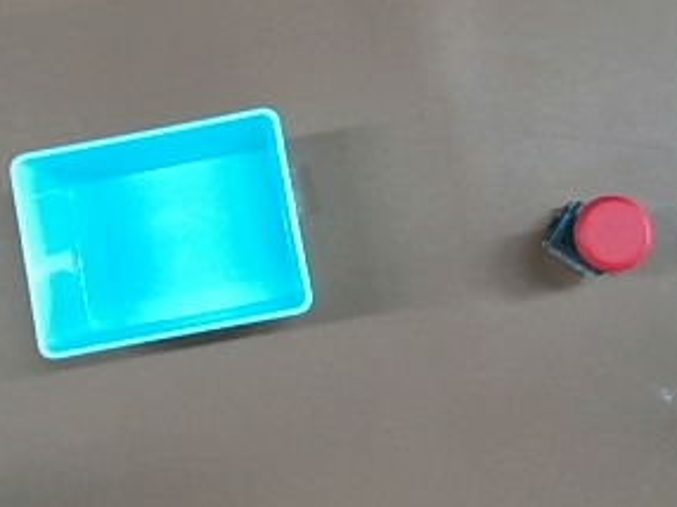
Query: Measure the width of the red button at pixel column 614, row 230 from the image.
Result: approximately 0.040 m
Query: distance from camera to the red button at pixel column 614, row 230?
Result: approximately 0.462 m
